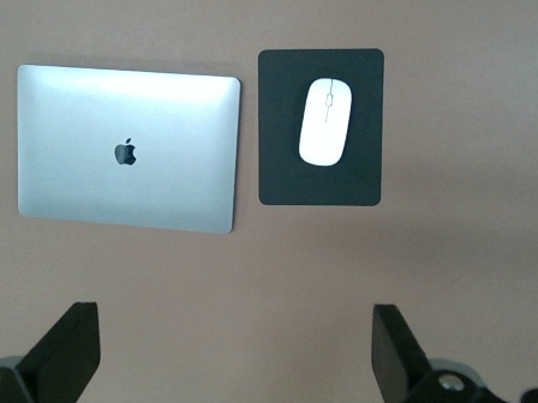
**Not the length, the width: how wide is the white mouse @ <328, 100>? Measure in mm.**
About 59mm

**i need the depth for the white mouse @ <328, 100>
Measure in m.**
About 0.592m

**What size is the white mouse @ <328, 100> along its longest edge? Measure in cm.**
About 11.1cm

